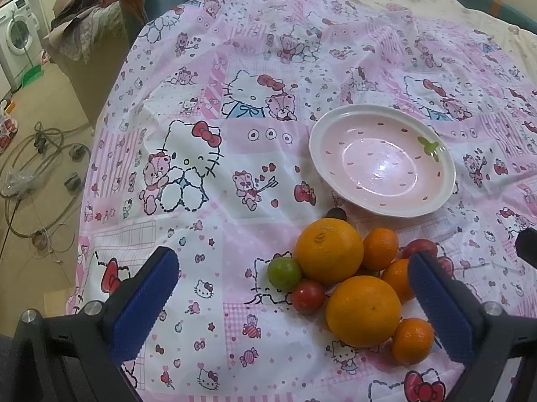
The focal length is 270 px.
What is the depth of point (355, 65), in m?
0.47
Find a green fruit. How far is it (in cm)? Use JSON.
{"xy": [285, 274], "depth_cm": 22.3}
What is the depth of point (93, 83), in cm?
65.7
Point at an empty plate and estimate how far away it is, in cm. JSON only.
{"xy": [317, 138], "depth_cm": 34.7}
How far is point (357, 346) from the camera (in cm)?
18.2
